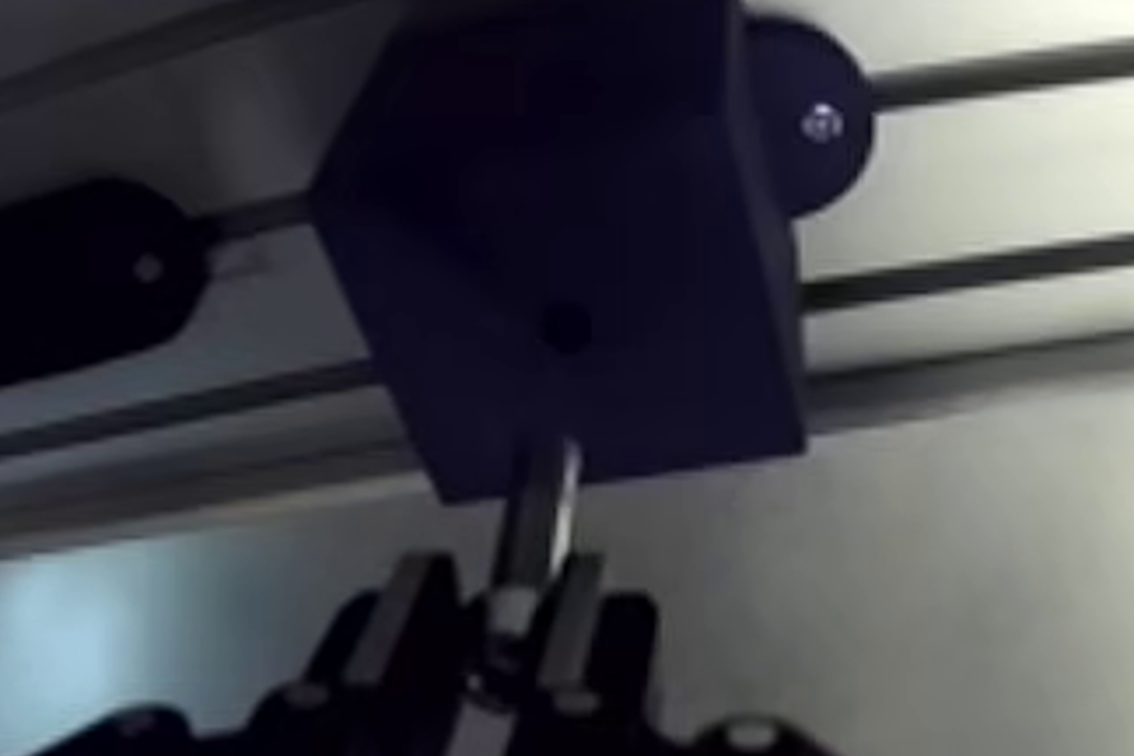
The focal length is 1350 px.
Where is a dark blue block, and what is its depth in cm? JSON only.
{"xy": [551, 225], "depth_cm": 22.3}
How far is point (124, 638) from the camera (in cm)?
39.2
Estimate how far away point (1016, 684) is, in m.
0.40
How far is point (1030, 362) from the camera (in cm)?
32.3
